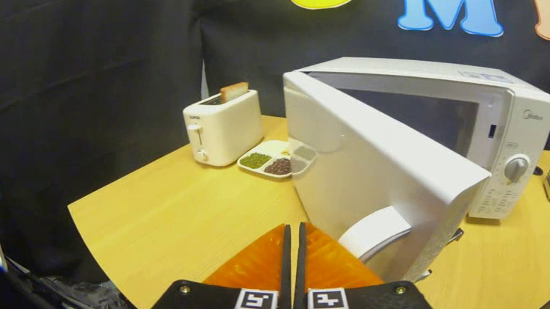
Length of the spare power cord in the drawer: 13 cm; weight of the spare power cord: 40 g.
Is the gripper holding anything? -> No, there is nothing between the gripper's fingers.
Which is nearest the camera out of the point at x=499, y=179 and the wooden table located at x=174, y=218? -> The point at x=499, y=179.
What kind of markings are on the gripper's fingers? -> Black-and-white square marker patterns
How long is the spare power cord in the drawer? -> The spare power cord is 13 cm long.
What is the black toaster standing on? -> The toaster is white; it's on the table.
